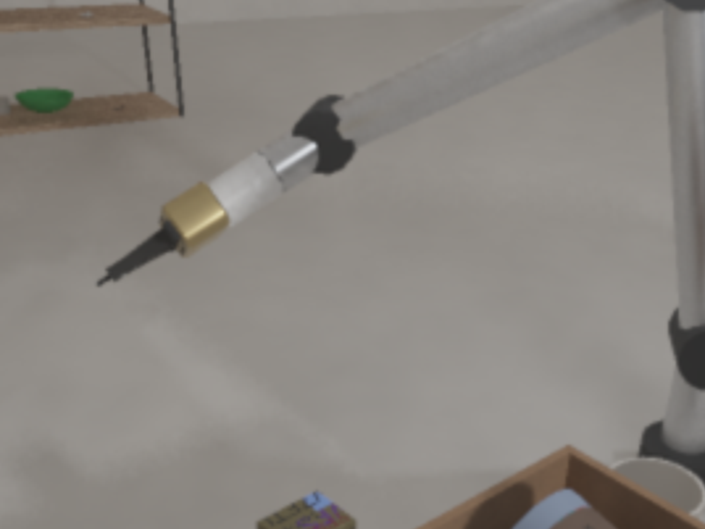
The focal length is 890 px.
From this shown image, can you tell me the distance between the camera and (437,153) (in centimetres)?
176.5

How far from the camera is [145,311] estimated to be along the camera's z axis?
3.674ft

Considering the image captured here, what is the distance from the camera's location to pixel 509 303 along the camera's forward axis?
1147 millimetres

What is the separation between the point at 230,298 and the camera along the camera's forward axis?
1.156 meters

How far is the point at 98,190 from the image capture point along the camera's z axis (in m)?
1.532

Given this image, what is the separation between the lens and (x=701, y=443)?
772mm

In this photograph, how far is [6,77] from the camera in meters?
2.275

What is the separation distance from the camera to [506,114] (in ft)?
6.770
